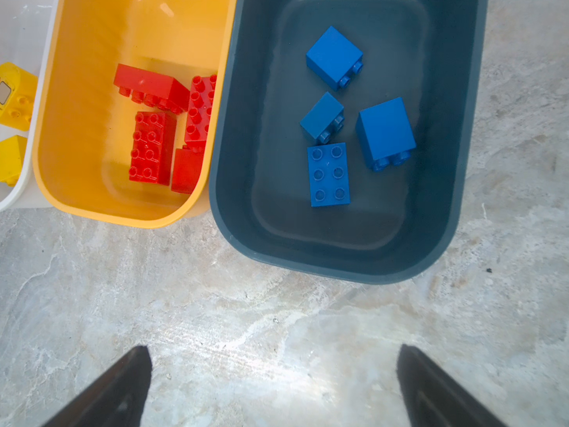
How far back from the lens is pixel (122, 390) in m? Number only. 0.076
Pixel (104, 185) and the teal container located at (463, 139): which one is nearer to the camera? teal container located at (463, 139)
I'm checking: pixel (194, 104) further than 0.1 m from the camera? yes
